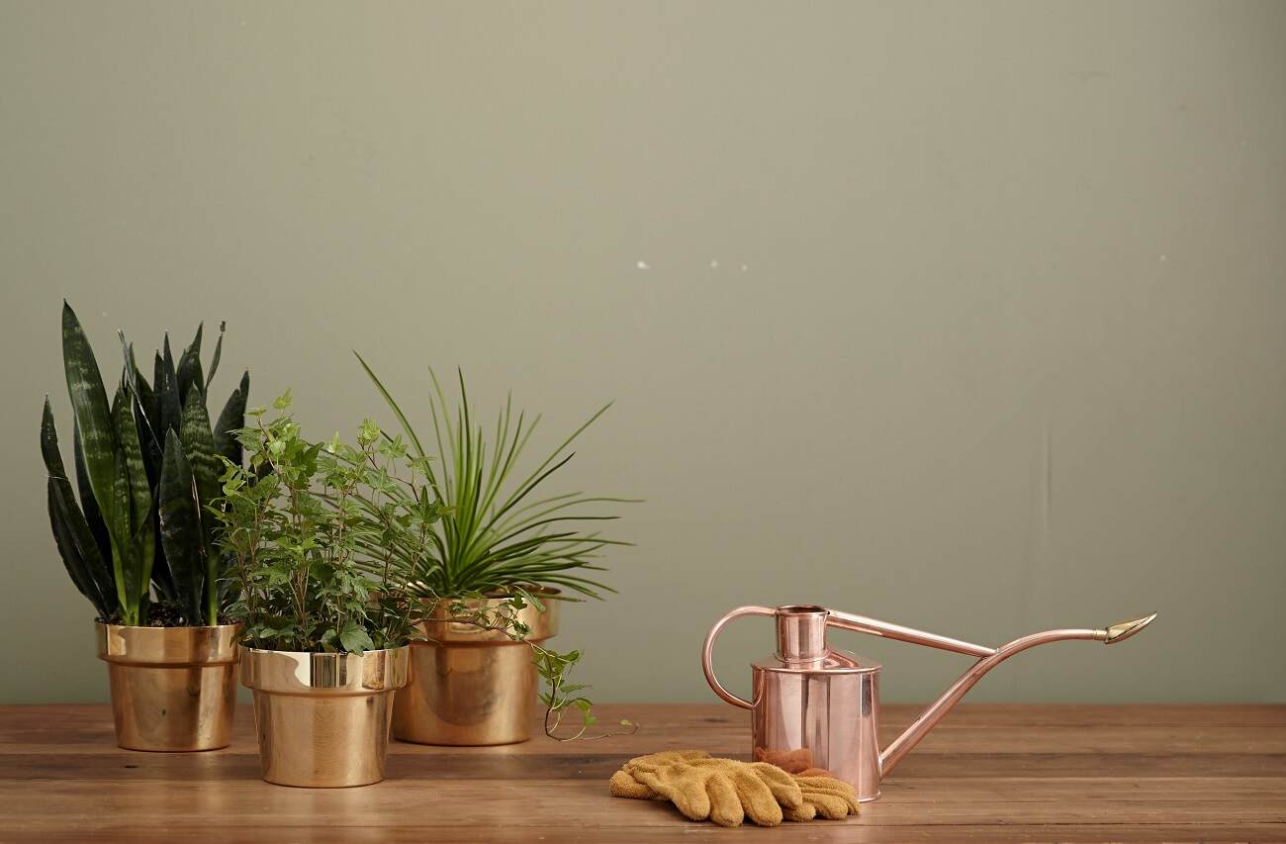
Tell me the actual length of the potted snake plant at <148, 538>. (in cm) Digits only.
Answer:
37
Depth to the potted snake plant at <148, 538>, please. (in cm) Digits only.
Answer:
158
Which is at a greater distance from the camera, the brass plant pot at <472, 681> or the suede work glove at <731, 789>?
Answer:
brass plant pot
Set the gripper width for the brass plant pot at <472, 681>: how wide is it in cm? Digits only.
Answer:
14
What is the real-world size of the copper watering can at <848, 690> at its longest in cm? Digits only.
Answer:
37
